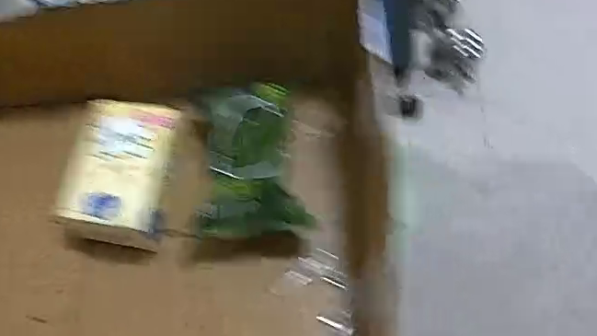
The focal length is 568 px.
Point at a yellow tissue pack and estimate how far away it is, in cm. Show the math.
Position in the image: (122, 173)
Edges: (102, 241), (131, 103)
Size in the image = sqrt((131 - 102)^2 + (241 - 103)^2) = 141 px
True size: about 9.4 cm
Depth = focal length * true size / size in the image = 568 * 9.4 / 141 = 37.9 cm
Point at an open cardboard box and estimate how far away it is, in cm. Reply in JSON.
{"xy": [41, 301], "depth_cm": 37.1}
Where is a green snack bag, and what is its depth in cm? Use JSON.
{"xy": [248, 173], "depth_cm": 33.8}
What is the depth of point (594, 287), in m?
0.340
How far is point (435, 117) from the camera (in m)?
1.216
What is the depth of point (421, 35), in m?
1.250
